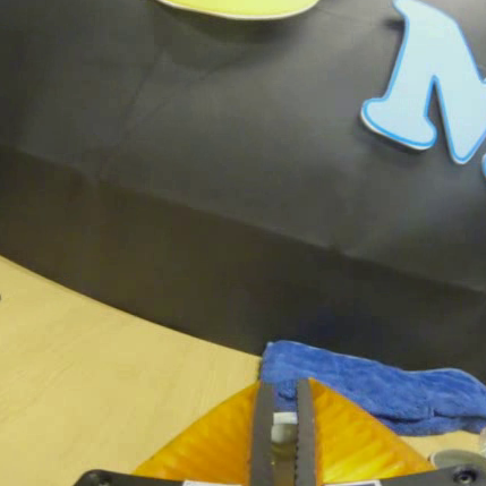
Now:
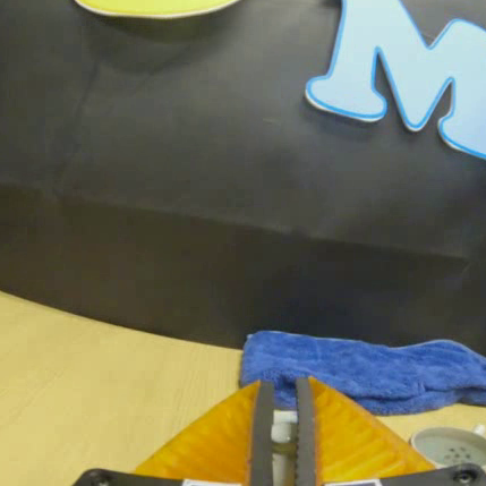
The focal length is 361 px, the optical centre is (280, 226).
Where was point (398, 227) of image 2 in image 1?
[429, 254]
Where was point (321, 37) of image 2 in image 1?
[380, 58]
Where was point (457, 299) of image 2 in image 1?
[472, 331]
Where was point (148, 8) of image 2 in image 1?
[216, 6]
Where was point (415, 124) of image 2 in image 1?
[460, 156]
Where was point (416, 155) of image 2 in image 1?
[457, 187]
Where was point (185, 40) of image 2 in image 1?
[247, 42]
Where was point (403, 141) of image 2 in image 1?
[447, 172]
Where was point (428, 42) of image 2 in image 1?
[483, 76]
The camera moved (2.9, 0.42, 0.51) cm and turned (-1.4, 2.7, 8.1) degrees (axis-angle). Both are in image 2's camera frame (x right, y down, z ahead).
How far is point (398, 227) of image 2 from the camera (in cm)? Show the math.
Same point in image 1: (429, 254)
Lens distortion: too large to triangulate
Estimated depth ≈ 51.3 cm
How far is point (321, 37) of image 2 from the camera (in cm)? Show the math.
Same point in image 1: (380, 58)
Lens distortion: too large to triangulate
Estimated depth ≈ 49.6 cm
